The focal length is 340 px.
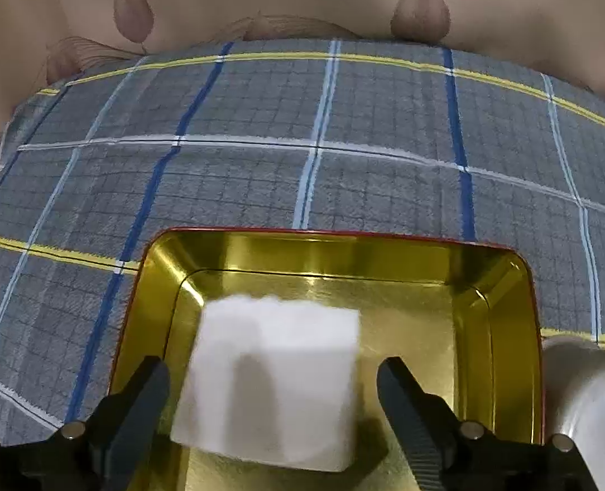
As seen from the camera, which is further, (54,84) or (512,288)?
(54,84)

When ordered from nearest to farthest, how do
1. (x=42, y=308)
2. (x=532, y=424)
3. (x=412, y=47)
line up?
(x=532, y=424) < (x=42, y=308) < (x=412, y=47)

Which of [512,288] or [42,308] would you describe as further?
[42,308]

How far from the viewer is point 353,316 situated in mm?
143

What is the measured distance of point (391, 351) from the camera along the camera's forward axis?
159 mm

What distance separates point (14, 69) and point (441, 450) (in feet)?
1.656

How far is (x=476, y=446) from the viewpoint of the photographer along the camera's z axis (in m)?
0.064

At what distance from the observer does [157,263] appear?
0.144 meters

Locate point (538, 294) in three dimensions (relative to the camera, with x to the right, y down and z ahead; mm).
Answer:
(144, 27, 169)

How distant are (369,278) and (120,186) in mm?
182

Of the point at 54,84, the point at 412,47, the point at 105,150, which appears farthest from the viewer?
the point at 54,84

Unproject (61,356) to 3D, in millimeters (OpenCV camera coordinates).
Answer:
(-146, 67, 162)

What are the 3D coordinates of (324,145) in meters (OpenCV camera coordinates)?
(0.015, -0.067, 0.222)

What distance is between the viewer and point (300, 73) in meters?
0.261

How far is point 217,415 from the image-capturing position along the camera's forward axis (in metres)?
0.124

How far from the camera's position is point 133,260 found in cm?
19.1

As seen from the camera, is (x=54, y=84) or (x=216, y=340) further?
(x=54, y=84)

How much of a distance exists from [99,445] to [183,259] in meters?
0.105

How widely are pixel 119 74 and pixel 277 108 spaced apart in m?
0.202

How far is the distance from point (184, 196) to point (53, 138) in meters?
0.193

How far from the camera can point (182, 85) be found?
0.270 meters

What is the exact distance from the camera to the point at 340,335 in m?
0.138

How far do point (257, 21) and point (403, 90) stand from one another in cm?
15.2
